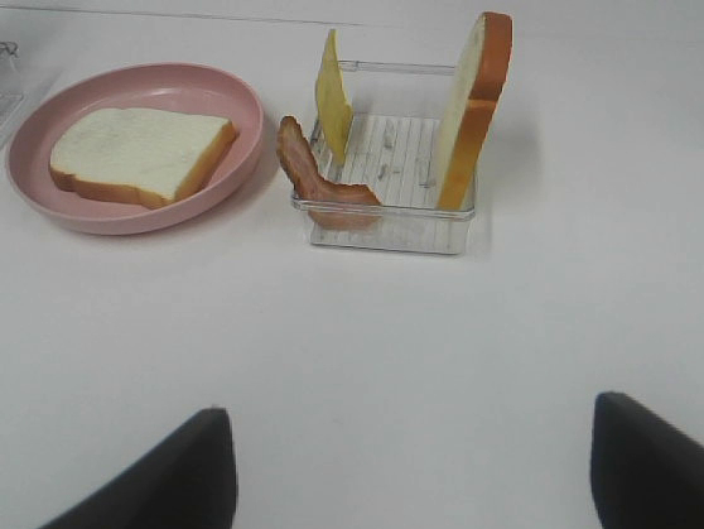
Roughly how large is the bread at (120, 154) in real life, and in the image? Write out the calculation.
True span ≈ 13.0 cm
Edges: (53, 146), (215, 166)
Span in pixels = √((215 − 53)² + (166 − 146)²) = 163 px
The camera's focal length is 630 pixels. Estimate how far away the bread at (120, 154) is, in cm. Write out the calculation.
Depth = focal length × true span / span in pixels = 630 × 13.0 / 163 = 50.2 cm
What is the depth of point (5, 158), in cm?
50.0
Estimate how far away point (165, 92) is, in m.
0.59
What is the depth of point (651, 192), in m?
0.52
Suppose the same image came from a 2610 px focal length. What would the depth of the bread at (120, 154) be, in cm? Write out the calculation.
Depth = focal length × true span / span in pixels = 2610 × 13.0 / 163 = 208.2 cm
